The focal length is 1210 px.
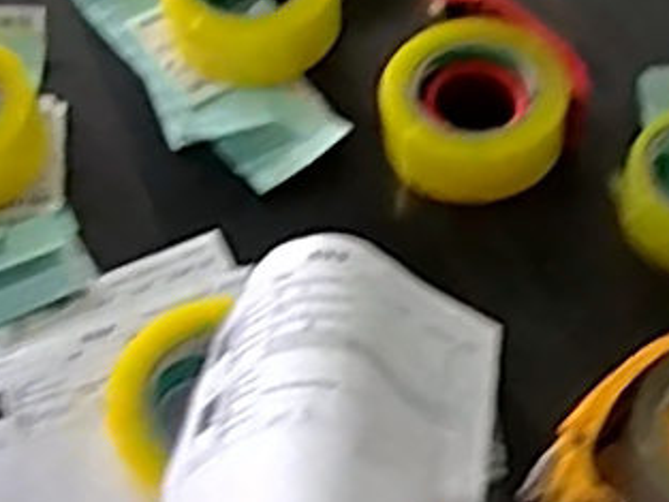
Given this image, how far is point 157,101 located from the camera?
2.877 feet

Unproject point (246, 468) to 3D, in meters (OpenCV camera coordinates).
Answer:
(-0.041, 0.101, 0.558)

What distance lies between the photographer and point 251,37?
2.902 feet

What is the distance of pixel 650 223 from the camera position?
2.545 feet

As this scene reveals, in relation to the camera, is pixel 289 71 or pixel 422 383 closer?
pixel 422 383

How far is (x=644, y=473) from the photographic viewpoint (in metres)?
0.69

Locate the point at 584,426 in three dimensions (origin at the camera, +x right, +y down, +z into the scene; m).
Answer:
(0.135, 0.095, 0.661)

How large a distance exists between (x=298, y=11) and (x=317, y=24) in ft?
0.06

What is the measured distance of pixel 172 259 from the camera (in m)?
0.80

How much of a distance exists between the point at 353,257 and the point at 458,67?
0.894 feet

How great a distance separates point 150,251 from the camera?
81.7cm

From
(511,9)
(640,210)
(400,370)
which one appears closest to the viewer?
(400,370)

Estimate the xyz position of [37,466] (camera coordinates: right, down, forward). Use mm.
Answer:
(-179, 130, 717)

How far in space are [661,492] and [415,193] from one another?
27.3 centimetres

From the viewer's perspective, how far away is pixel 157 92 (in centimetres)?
88.3

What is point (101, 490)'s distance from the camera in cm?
70.9

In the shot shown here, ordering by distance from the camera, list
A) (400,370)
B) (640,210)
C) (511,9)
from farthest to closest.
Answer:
(511,9), (640,210), (400,370)

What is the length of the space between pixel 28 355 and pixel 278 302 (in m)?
0.23

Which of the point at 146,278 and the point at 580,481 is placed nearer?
the point at 580,481

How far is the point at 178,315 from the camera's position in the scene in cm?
72.2

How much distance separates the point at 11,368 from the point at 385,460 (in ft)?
0.96

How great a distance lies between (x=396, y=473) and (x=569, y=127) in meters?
0.33
